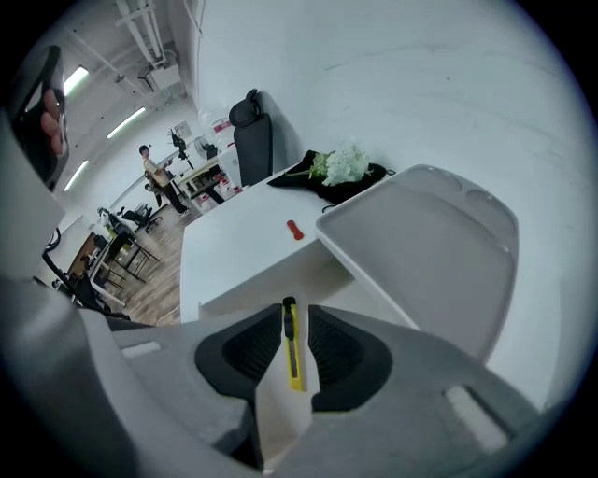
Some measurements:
- How far apart are the white tabletop at pixel [234, 243] and the point at [197, 135] in real space, point to point?
- 5.654 metres
- Find the distance between the white tabletop at pixel [234, 243] and the camera.
- 0.296 metres
- Can you see whether the point at [400, 308] or the point at [178, 201] is farther from the camera?
- The point at [178, 201]
- Where along the depth axis is the point at [423, 263], counting from the camera?
- 0.091 metres
- Which sits in front relative to the camera, the point at [287, 118] or the point at [205, 126]?
- The point at [287, 118]
